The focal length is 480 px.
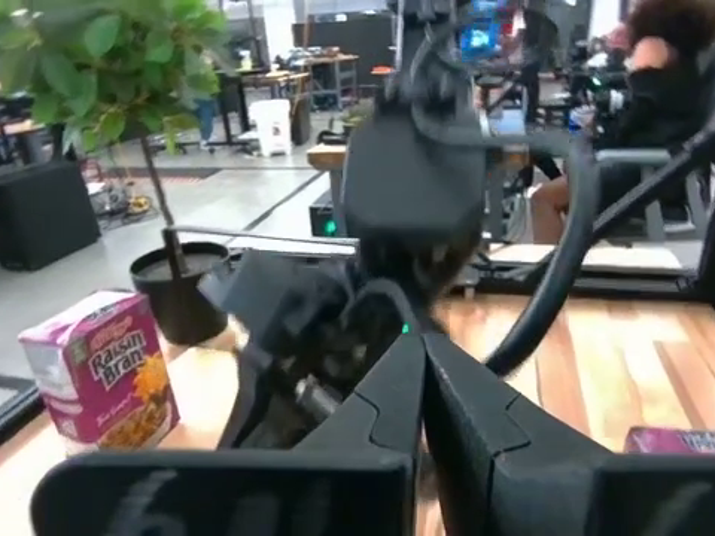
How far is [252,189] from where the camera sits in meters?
4.392

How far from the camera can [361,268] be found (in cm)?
24.9

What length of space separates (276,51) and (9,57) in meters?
5.307

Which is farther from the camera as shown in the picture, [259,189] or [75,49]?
[259,189]

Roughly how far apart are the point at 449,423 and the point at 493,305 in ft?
1.955

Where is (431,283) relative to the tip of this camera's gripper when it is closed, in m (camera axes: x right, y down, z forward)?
(0.022, -0.012, 0.138)

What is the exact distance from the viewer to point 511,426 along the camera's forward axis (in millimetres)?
63

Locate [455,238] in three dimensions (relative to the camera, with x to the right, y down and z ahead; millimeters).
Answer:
(39, -12, 193)

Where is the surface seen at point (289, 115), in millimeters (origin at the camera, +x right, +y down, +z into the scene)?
(-752, -1710, 5465)

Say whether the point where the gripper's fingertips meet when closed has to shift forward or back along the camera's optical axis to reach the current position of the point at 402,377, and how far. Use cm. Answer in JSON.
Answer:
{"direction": "back", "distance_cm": 2.9}

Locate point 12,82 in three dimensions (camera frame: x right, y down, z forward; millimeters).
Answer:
(-295, -159, 426)

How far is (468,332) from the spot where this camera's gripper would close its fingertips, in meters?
0.505

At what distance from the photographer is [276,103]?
5.352 metres

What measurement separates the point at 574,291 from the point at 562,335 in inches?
4.09

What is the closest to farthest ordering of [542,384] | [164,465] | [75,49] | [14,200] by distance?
[164,465], [75,49], [542,384], [14,200]

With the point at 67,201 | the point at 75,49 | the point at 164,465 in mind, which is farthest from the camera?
the point at 67,201

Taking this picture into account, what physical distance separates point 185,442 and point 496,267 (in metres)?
0.485

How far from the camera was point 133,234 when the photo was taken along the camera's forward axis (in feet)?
12.142

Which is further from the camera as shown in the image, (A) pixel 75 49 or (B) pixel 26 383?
(B) pixel 26 383

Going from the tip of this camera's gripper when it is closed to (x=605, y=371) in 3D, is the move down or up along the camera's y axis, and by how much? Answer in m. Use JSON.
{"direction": "down", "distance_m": 0.091}

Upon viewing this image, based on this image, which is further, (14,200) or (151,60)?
(14,200)

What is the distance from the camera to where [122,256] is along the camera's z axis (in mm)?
3306

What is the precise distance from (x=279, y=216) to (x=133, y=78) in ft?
10.785

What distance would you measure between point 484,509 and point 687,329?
2.063ft

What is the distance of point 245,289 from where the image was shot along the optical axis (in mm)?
218

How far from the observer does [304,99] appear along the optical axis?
540.4cm

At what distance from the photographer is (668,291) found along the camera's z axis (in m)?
0.616
